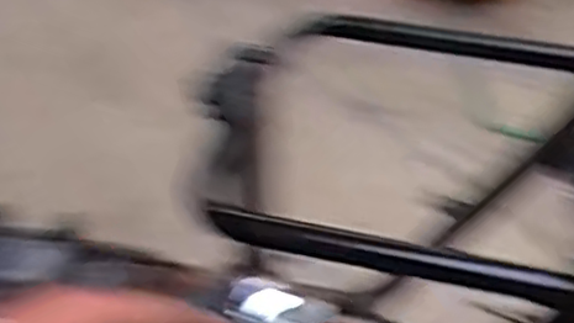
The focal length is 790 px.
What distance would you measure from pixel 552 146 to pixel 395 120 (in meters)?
0.92

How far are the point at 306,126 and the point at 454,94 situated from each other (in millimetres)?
289

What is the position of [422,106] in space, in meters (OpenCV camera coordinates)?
(0.260, -0.106, 1.500)

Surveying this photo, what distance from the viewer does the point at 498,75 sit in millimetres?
1457

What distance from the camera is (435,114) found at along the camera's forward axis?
4.949 feet

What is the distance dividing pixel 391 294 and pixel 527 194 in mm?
215

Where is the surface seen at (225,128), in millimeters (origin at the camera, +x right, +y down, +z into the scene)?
(-37, -21, 504)

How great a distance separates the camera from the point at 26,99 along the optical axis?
1.74 metres

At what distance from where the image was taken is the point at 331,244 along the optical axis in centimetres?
44.7

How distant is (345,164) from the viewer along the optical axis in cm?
156.6

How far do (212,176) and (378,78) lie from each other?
1.00 metres

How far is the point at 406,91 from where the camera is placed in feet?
4.87

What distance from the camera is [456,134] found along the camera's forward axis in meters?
1.52

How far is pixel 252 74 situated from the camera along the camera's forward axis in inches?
21.66

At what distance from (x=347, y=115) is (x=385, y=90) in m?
0.09

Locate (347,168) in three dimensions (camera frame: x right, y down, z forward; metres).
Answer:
(0.121, 0.013, 1.570)

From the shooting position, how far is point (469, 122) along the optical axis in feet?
4.95
